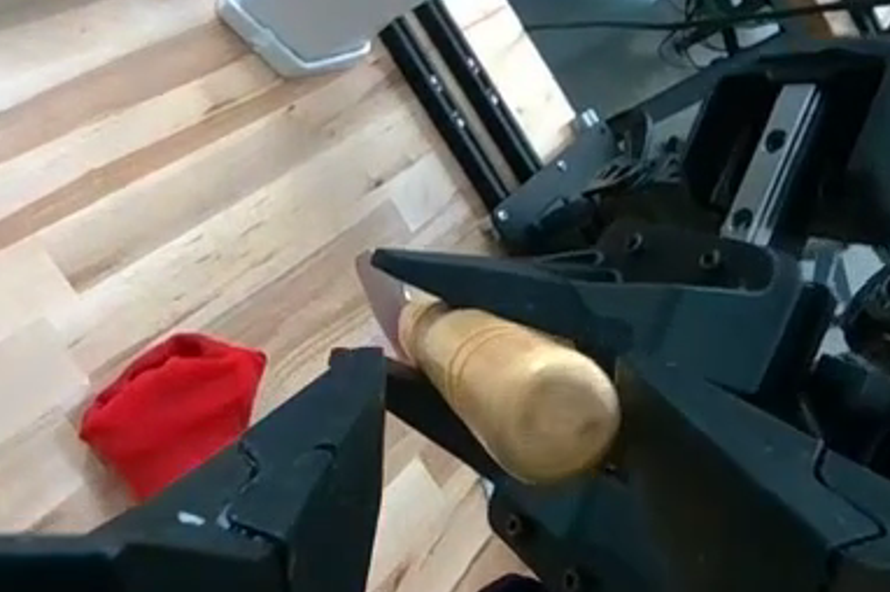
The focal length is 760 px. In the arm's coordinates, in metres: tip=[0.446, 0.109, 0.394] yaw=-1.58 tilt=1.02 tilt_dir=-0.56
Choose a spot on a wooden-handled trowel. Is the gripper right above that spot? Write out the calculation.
Wooden-handled trowel: pixel (509, 388)
Spot straight below the gripper: (480, 398)
Offset right in the picture ≈ -0.011 m, ignoring height (the point only appears right of the landing spot because of the viewpoint)
Offset up in the picture ≈ -0.005 m
Picture right, in the arm's axes = (cos(yaw), sin(yaw)) = (cos(-1.58), sin(-1.58)) = (-0.009, -1.000)
Picture up, in the arm's axes = (-sin(yaw), cos(yaw)) = (1.000, -0.009)
Move = offset right × picture right + offset up × picture up = -0.011 × (-0.009, -1.000) + (-0.005) × (1.000, -0.009) = (-0.005, 0.011) m
New position = tip + move = (0.446, 0.109) + (-0.005, 0.011) = (0.441, 0.120) m
Length of the move = √((-0.005)² + 0.011²) = 0.012 m
Lined up (within 0.02 m)? 0.012 < 0.02, so yes
